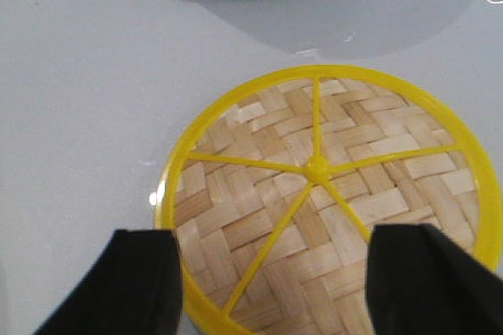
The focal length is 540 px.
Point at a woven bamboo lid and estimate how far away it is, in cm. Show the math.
Position in the image: (311, 155)
Opposite edges: (200, 328), (441, 104)
Apparent size = sqrt((441 - 200)**2 + (328 - 104)**2) = 329 px
True size ~ 21.8 cm
Depth = focal length * true size / apparent size = 540 * 21.8 / 329 = 35.8 cm
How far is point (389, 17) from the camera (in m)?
0.465
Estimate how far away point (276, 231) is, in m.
0.331
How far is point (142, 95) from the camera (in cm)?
44.4
